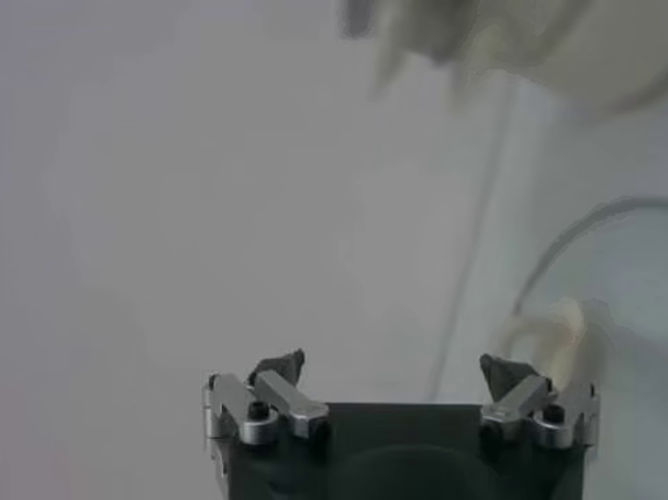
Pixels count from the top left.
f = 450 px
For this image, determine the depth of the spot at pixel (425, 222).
0.614 metres

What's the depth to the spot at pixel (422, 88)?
0.621 metres

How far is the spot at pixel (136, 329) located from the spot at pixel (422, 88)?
0.493 metres

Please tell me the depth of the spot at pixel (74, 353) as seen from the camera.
0.577 metres

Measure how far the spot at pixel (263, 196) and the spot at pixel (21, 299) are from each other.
0.316 metres

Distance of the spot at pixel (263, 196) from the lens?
0.600 metres

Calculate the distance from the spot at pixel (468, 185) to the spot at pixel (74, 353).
0.550 metres

